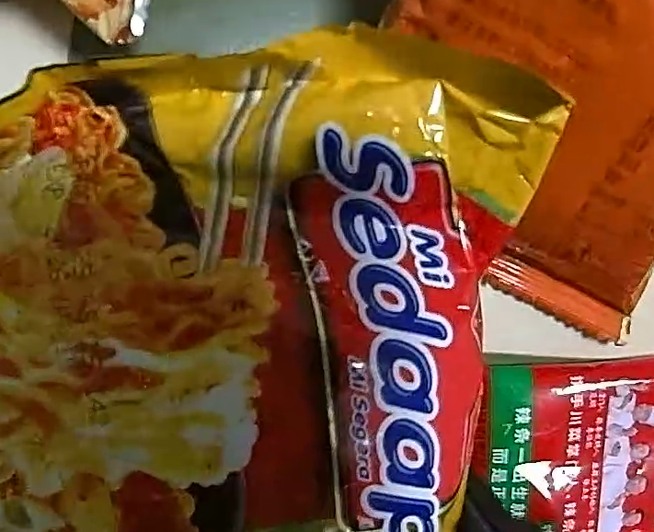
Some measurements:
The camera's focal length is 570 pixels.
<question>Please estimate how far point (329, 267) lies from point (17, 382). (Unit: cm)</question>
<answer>~4.7 cm.</answer>
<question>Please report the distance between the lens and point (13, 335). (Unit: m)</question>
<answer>~0.073 m.</answer>
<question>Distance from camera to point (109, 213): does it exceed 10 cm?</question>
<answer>No.</answer>
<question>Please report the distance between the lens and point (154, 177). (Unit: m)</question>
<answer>~0.081 m.</answer>
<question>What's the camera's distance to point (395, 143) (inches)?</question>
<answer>~3.2 in.</answer>
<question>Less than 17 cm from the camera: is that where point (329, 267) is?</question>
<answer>Yes.</answer>
